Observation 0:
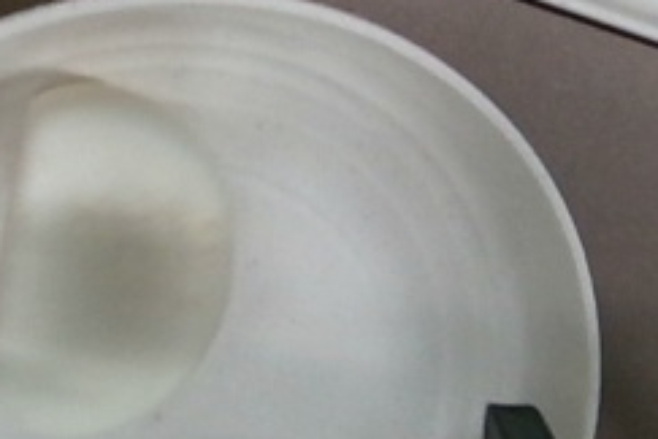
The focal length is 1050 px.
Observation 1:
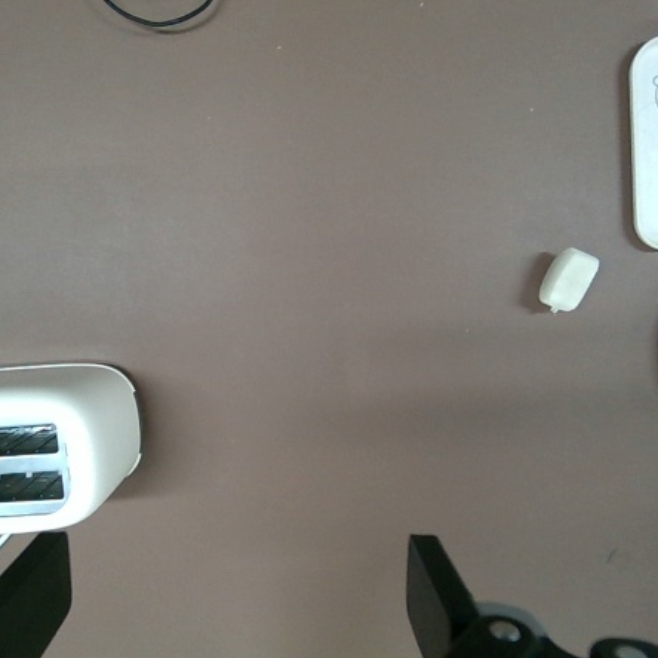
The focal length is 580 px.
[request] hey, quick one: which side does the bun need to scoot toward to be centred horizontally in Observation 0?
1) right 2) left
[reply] 1
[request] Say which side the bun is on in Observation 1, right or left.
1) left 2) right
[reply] 2
